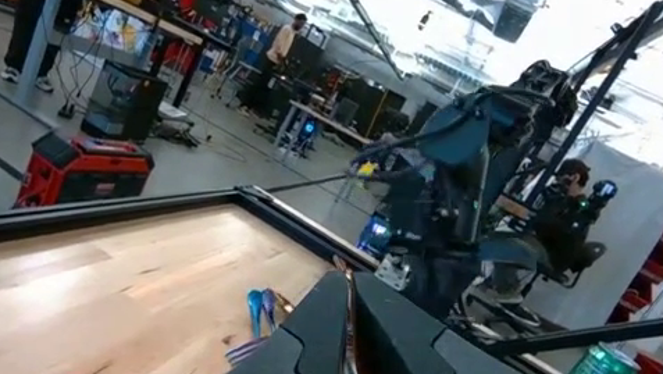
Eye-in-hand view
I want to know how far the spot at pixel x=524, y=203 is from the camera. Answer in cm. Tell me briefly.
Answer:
Roughly 270 cm from the viewpoint.
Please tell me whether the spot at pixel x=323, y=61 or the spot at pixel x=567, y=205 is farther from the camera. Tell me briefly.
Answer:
My answer is the spot at pixel x=323, y=61.
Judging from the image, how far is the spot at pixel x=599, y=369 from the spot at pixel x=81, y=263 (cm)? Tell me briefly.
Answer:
Estimated: 68 cm.
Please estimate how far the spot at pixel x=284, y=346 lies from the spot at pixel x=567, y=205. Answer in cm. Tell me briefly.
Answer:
roughly 287 cm
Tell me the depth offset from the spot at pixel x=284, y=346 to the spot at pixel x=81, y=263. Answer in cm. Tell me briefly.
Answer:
Approximately 36 cm.
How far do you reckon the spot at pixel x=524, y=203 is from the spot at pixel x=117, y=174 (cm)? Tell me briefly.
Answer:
Roughly 225 cm in a straight line.
